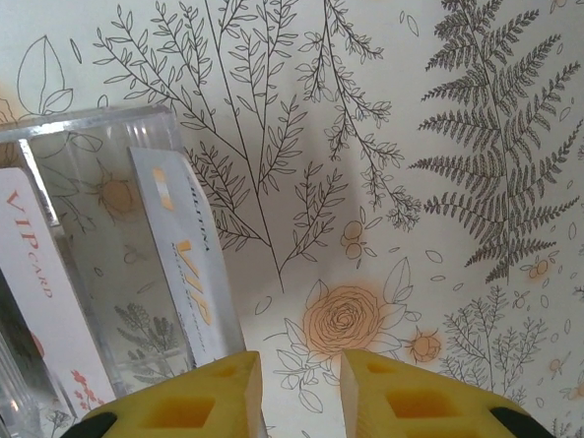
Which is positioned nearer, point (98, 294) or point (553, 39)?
point (98, 294)

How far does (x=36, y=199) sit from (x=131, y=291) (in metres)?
0.078

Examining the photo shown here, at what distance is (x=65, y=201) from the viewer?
0.144m

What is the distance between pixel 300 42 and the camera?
0.151 m

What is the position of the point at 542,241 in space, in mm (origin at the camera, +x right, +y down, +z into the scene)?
(142, 13, 215)

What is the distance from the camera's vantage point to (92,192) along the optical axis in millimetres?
146

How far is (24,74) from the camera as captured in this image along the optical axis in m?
0.130

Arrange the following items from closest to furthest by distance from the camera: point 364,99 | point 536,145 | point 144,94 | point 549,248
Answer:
point 144,94 → point 364,99 → point 536,145 → point 549,248

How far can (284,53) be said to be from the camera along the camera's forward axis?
150 mm

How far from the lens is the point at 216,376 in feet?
0.253

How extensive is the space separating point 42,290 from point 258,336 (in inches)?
3.95

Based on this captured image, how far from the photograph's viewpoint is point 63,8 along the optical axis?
12.8cm

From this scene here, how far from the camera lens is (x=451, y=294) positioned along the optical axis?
0.208 meters

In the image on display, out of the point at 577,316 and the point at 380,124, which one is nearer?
the point at 380,124

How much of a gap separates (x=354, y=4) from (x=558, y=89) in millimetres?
117

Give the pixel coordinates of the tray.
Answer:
(88,133)

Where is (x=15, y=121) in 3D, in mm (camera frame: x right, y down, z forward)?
(-96, -34, 133)

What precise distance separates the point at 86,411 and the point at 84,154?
3.50 inches
